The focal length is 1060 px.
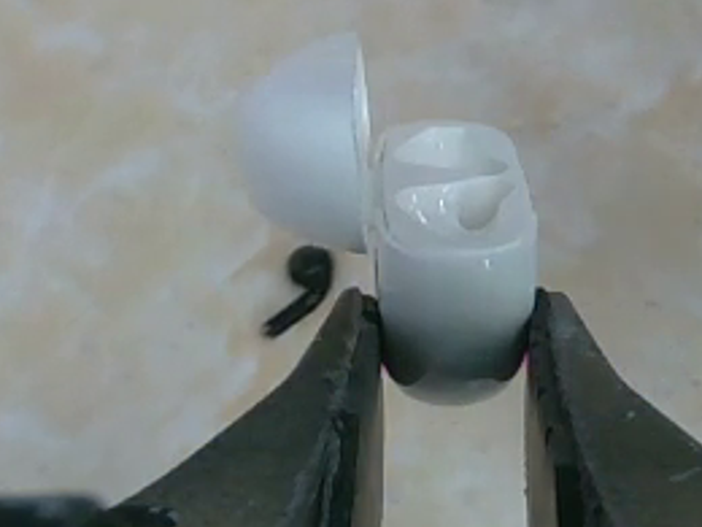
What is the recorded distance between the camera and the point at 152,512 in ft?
0.260

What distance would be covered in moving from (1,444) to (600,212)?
20.1cm

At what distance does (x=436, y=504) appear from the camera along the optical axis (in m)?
0.321

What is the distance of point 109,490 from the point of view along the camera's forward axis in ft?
1.077

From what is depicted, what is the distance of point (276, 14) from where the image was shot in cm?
37.6

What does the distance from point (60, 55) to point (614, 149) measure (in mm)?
195

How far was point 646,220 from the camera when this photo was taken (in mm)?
344

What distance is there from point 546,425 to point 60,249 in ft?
0.844

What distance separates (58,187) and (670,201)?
0.671ft

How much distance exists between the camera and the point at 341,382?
11.3 centimetres

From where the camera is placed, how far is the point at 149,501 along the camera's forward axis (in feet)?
0.279

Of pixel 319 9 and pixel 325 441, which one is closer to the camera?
pixel 325 441

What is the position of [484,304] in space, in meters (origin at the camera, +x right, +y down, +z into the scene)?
(0.016, 0.005, 0.128)

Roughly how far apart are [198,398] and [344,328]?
209 millimetres

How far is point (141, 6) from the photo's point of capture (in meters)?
0.380

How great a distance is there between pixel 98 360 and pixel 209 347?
0.112ft

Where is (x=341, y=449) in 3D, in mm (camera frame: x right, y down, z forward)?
(-1, 16, 96)

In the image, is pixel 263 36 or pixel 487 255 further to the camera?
pixel 263 36

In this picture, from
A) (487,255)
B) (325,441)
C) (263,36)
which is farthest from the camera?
(263,36)

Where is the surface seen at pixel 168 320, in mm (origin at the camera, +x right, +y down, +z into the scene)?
(-57, 17, 343)

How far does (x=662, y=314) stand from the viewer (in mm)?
334

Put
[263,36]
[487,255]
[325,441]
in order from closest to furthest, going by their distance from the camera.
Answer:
[325,441] → [487,255] → [263,36]
